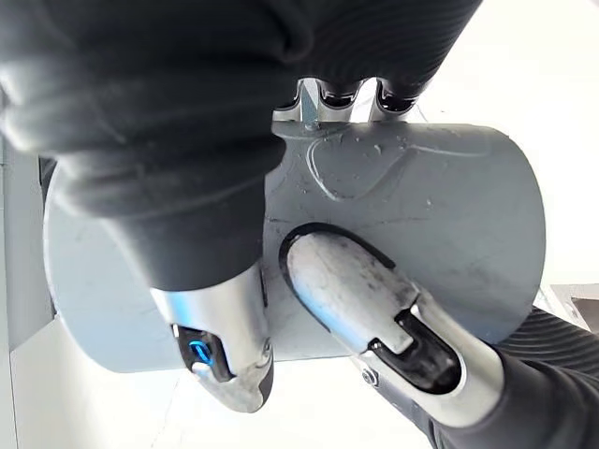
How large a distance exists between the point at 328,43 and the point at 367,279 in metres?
0.054

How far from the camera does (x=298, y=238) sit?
77 millimetres

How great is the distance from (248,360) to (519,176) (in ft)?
0.329

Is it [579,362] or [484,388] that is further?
[579,362]

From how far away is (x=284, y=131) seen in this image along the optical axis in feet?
0.298

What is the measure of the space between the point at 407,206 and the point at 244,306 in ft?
0.185

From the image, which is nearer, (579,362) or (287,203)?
(287,203)

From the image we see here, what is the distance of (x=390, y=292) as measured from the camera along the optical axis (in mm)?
71

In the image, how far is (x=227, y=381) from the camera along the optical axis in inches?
2.93

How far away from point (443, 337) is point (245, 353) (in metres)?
0.050

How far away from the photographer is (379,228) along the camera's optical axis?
0.276 ft

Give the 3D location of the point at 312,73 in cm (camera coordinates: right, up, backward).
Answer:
(0.5, 3.9, -6.7)

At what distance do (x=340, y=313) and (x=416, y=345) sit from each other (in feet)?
0.065

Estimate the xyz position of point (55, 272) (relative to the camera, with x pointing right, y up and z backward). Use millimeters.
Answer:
(-68, -11, -81)

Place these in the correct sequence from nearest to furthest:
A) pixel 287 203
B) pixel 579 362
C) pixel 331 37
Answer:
pixel 331 37, pixel 287 203, pixel 579 362

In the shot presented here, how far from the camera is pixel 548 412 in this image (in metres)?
0.073

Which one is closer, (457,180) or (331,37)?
(331,37)

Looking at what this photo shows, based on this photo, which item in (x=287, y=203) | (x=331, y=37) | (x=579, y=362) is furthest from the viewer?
(x=579, y=362)

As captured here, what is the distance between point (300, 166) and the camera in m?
0.085

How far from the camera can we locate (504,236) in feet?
0.291

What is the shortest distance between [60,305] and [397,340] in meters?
0.096

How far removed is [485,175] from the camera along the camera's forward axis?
8.9cm

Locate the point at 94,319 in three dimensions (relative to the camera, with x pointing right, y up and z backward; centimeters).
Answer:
(-5.9, -2.5, -8.5)
